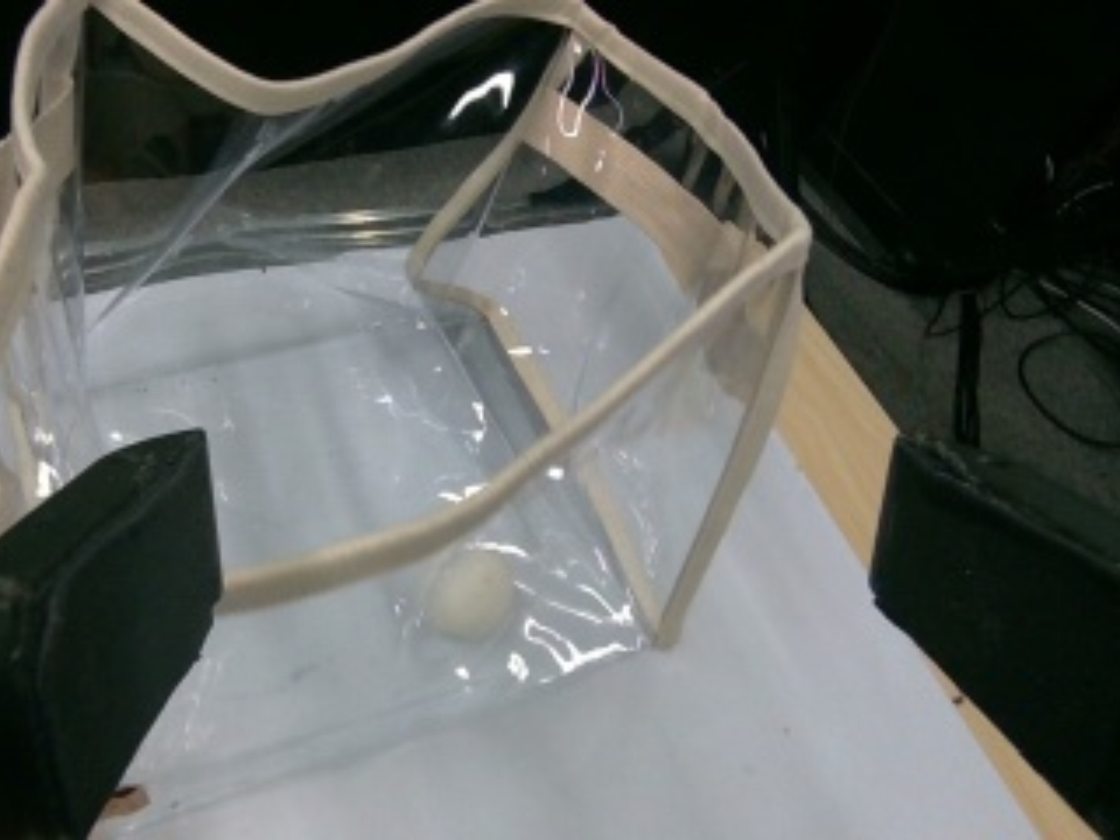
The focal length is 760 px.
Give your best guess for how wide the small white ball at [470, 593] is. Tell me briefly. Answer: Around 3.9 cm across.
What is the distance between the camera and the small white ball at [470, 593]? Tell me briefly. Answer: Depth: 34.2 cm.
